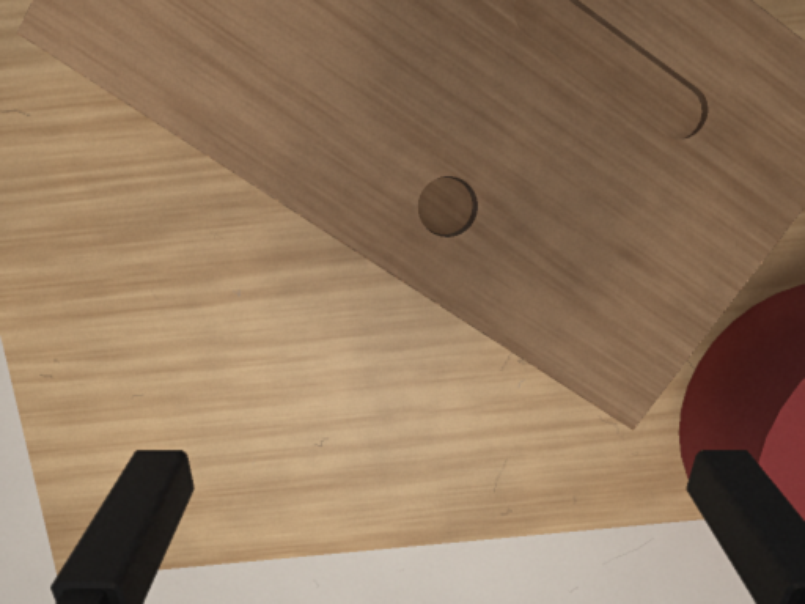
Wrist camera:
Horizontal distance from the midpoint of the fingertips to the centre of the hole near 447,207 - 4.7 cm
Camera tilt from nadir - 11°
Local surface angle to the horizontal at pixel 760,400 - 90°
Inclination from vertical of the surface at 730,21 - 90°
